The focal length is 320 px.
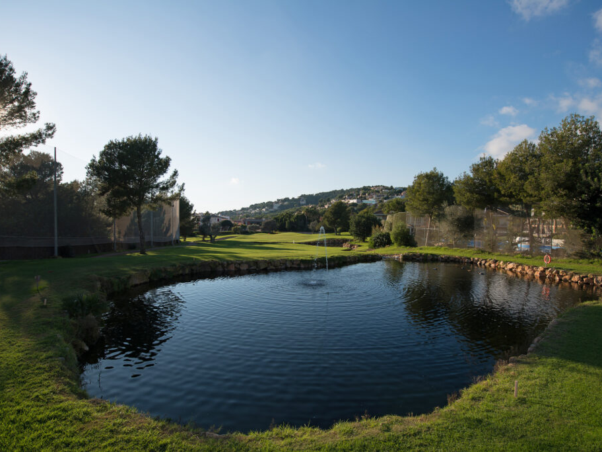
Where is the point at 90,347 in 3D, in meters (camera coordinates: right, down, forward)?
(-5.42, 3.12, 8.26)

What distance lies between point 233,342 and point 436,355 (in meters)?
5.15

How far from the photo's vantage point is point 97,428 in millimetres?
3967

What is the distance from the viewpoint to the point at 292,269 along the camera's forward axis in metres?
21.9

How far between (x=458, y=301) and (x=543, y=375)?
27.3 feet

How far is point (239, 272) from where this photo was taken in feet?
67.5

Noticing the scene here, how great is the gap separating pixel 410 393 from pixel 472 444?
2338mm

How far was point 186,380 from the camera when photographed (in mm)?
6458

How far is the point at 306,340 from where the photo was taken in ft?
28.2

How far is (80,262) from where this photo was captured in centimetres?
1765

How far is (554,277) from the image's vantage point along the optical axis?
18.6 metres

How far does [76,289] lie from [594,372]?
14395 millimetres

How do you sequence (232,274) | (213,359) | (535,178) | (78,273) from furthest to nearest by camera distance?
(535,178) > (232,274) > (78,273) > (213,359)

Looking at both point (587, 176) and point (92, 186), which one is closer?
point (587, 176)

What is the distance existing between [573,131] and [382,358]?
2398 centimetres

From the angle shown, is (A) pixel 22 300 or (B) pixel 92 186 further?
(B) pixel 92 186

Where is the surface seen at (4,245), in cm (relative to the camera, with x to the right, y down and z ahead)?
(-1681, 111, 1822)

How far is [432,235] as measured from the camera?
35088 mm

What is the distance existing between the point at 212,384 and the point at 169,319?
5.00 metres

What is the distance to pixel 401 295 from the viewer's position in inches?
565

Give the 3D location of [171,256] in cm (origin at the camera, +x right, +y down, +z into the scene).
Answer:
(-919, 220, 2285)

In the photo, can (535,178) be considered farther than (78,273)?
Yes

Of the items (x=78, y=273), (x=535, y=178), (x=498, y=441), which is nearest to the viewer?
(x=498, y=441)
